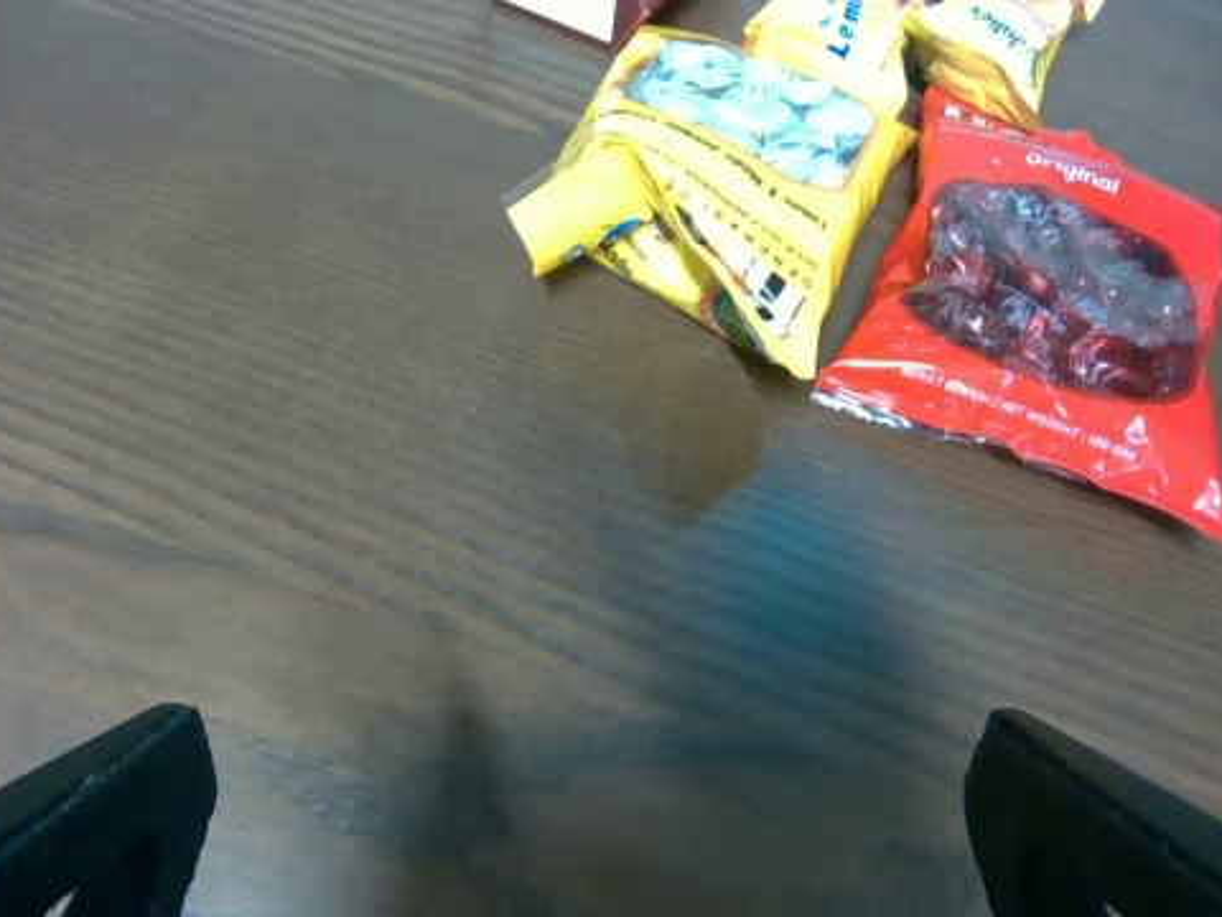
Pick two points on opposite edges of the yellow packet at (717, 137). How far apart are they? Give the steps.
Actual span ≈ 9.2 cm
Edges: (600, 88), (875, 203)
Span in pixels = √((875 - 600)² + (203 - 88)²) = 298 px
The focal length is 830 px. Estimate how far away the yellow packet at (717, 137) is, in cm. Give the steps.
Depth = focal length · actual span / span in pixels = 830 · 9.2 / 298 = 25.6 cm
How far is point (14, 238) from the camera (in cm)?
24.1
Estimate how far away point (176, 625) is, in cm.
18.9
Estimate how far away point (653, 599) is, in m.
0.20
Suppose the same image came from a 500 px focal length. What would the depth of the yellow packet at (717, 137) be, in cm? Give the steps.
Depth = focal length · actual span / span in pixels = 500 · 9.2 / 298 = 15.4 cm
